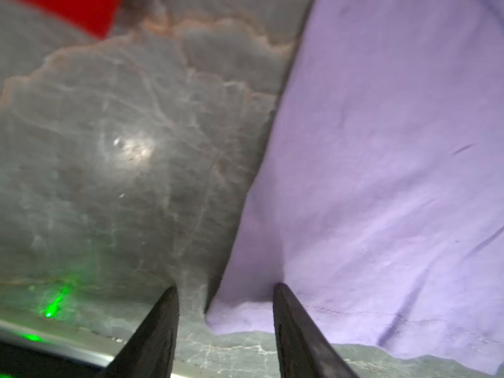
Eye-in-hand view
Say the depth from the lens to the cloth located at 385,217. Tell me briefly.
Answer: Close to 8.7 cm.
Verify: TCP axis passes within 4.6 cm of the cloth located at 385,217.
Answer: Nope.
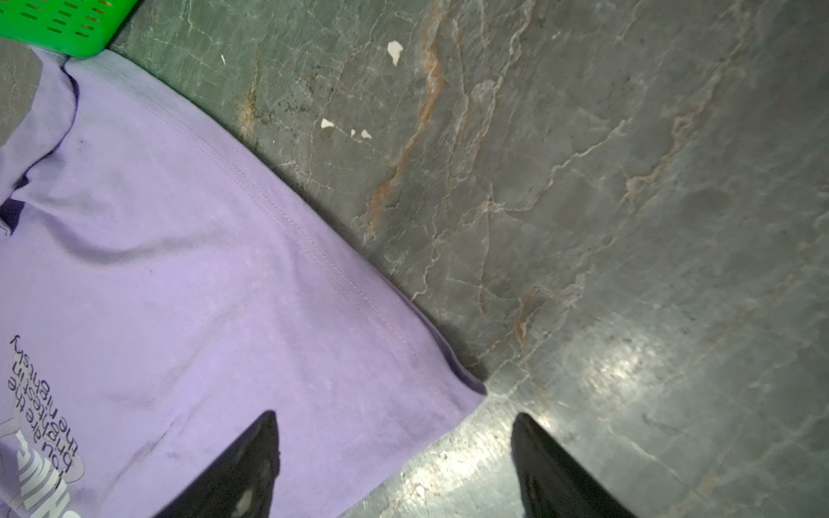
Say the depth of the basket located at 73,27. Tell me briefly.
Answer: Close to 18.6 cm.
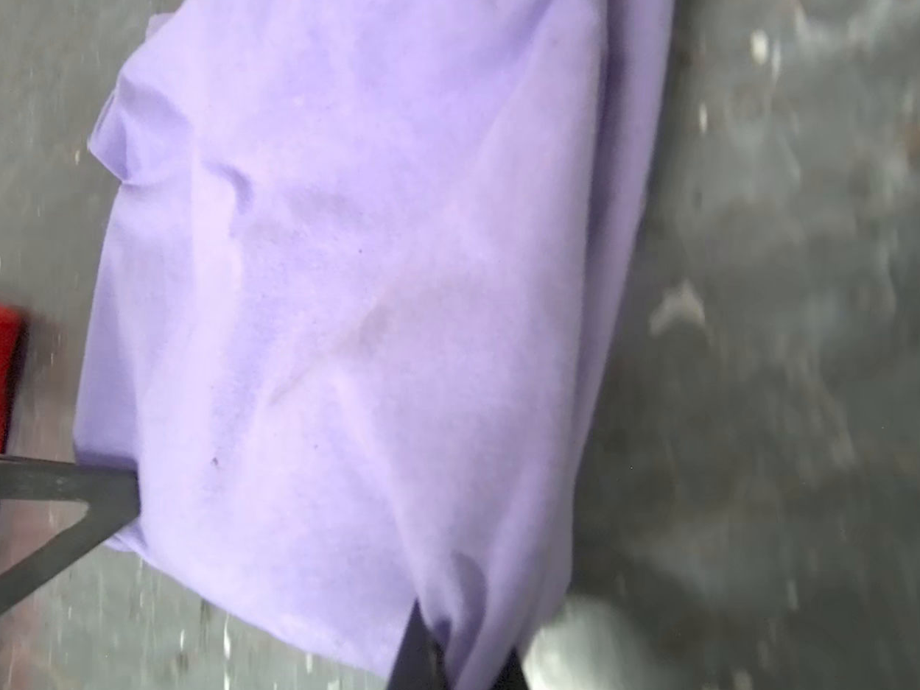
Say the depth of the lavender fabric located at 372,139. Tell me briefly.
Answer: Close to 13.0 cm.
